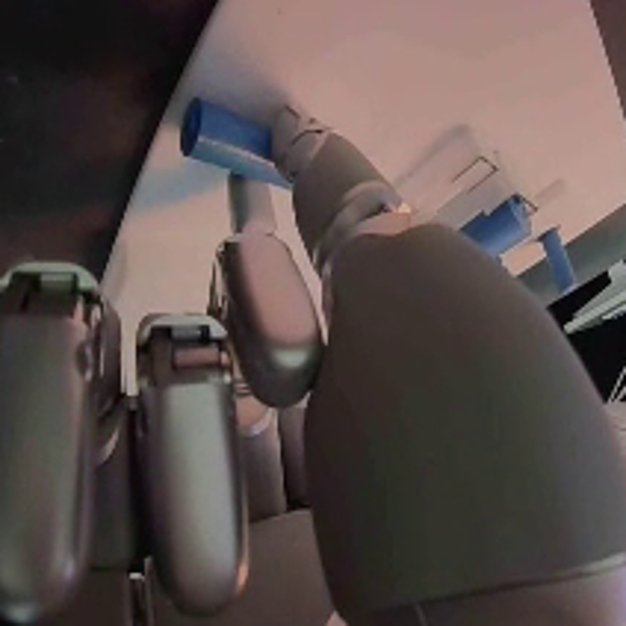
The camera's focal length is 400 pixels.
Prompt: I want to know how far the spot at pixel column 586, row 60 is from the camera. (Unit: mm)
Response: Roughly 126 millimetres.

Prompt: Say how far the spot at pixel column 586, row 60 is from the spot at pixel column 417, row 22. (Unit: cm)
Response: Best guess: 8.8 centimetres.

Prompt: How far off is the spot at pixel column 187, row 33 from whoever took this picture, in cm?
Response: 9.1 centimetres from the camera.

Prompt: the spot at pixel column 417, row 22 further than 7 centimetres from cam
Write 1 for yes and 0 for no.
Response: 1

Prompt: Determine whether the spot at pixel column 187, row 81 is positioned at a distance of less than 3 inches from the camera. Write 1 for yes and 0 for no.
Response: 0

